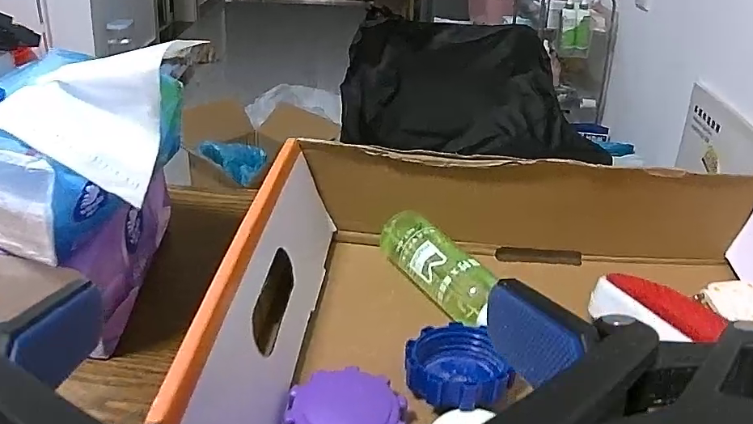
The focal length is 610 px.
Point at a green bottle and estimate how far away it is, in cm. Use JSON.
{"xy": [433, 264], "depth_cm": 31.2}
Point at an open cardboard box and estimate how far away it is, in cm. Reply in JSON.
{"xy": [542, 183], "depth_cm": 33.9}
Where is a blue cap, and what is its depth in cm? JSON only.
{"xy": [449, 365], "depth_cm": 25.7}
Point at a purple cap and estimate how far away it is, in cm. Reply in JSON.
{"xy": [344, 409], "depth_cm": 23.1}
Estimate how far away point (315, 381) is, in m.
0.25
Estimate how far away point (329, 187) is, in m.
0.37
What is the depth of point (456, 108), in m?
1.33
